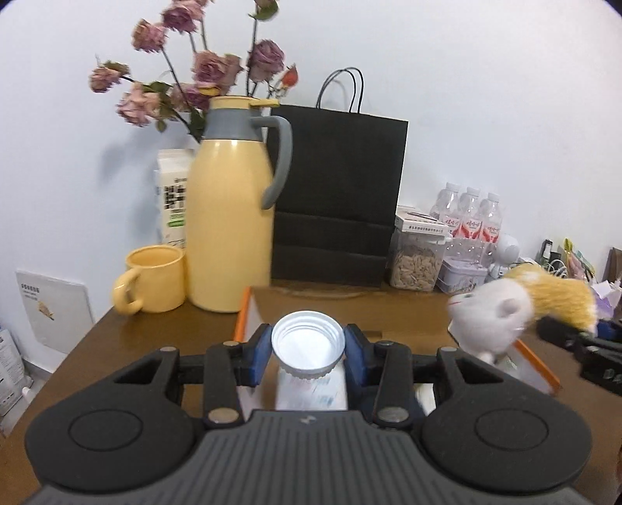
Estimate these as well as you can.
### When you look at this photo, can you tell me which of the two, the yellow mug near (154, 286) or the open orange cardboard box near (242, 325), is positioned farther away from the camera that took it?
The yellow mug, by depth.

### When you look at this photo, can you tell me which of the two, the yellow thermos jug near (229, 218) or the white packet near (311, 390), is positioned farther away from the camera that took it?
The yellow thermos jug, by depth.

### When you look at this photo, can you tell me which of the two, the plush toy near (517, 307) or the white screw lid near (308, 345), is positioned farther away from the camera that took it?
The plush toy, by depth.

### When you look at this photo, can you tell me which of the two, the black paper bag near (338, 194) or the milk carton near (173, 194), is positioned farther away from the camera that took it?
The black paper bag, by depth.

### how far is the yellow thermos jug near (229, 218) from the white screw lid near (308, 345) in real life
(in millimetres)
My estimate is 280 millimetres.

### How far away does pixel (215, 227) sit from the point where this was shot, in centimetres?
About 37.8 centimetres.

